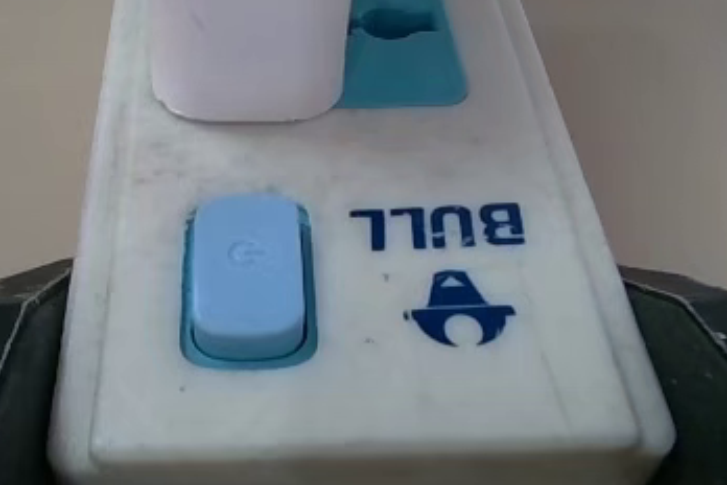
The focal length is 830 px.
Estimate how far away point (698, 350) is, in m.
0.073
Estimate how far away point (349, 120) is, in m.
0.096
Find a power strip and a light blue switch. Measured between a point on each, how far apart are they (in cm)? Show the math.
Power strip: at (433, 385), depth ≈ 7.4 cm
Light blue switch: at (247, 272), depth ≈ 7.8 cm
Gap in the image plane ≈ 1.9 cm
Depth gap = 7.8 − 7.4 = 0.4 cm
Distance = √(gap in the image plane² + depth gap²) = √(1.9² + 0.4²) = 1.9 cm
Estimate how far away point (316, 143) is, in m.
0.094
